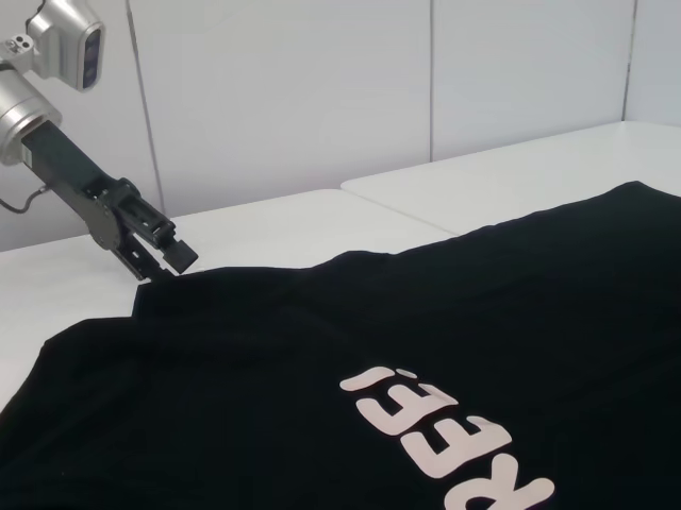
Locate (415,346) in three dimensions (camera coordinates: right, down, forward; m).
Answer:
(0.046, 0.062, 0.439)

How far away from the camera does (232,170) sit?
847 millimetres

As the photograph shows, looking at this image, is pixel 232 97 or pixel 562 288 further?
pixel 232 97

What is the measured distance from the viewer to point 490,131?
1.027 metres

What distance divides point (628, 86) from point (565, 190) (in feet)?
1.530

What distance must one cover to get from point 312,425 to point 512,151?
74.5 cm

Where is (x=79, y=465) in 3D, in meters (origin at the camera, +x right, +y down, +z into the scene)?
(-0.139, 0.109, 0.337)

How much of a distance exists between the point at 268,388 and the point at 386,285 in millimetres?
171

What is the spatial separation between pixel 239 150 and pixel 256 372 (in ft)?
1.590

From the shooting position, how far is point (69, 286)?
0.581 metres

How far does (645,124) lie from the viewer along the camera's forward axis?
1132 mm

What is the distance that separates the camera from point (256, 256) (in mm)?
628

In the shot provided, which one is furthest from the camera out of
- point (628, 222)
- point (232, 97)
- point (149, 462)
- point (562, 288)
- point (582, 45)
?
point (582, 45)

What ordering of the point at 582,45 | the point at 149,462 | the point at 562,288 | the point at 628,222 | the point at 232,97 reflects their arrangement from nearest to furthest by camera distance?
the point at 149,462, the point at 562,288, the point at 628,222, the point at 232,97, the point at 582,45

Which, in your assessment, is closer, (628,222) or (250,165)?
(628,222)

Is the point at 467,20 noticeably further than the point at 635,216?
Yes

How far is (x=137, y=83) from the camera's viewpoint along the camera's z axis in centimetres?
76.0

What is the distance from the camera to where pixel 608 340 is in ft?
1.439

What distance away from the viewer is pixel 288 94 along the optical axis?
850mm

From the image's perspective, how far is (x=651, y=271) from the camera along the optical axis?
0.541m

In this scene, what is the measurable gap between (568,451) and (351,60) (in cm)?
66.4

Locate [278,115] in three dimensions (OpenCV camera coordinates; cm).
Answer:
(-9.1, -18.7, 85.3)

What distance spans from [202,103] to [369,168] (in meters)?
0.263
